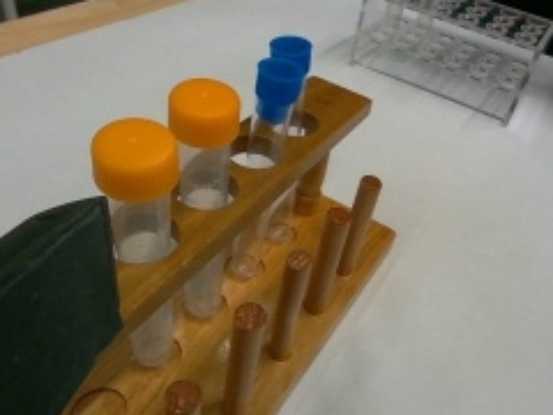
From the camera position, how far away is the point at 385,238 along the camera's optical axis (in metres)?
0.271

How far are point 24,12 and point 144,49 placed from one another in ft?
5.714

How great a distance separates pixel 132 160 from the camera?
0.399 feet

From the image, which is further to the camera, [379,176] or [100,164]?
[379,176]

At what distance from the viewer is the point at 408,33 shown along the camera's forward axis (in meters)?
0.430

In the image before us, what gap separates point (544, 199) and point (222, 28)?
13.10 inches

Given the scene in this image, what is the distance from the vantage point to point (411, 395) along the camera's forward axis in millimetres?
218

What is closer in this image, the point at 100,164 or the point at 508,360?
the point at 100,164

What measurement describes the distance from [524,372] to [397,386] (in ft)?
0.214

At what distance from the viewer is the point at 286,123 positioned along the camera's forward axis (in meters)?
0.184

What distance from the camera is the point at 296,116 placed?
21.7 centimetres

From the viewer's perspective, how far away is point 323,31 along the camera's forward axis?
20.35 inches

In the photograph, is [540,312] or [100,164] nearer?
[100,164]

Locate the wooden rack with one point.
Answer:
(284, 257)

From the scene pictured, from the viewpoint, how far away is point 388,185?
1.086 ft

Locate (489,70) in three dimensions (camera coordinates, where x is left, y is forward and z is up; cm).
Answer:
(-17.5, 39.8, 11.3)

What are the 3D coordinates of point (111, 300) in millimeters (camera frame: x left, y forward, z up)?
(28, 87, -16)

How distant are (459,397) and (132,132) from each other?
0.598 ft
